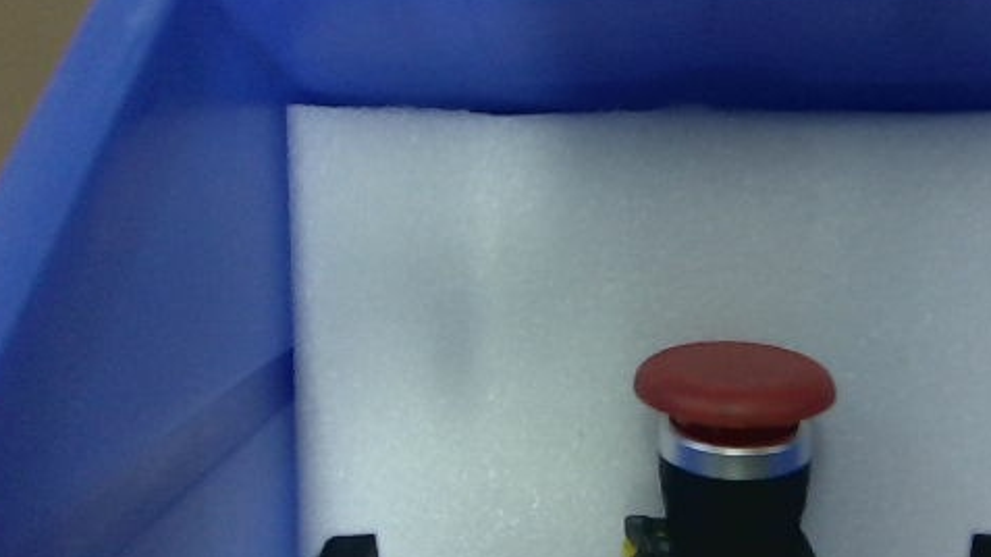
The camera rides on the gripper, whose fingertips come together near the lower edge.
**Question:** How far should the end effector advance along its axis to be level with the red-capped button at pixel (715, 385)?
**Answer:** 21 millimeters.

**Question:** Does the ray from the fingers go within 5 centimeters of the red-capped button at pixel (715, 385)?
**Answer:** Yes.

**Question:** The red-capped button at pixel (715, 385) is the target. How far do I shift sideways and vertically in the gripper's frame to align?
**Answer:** 7 millimeters right; 22 millimeters up.

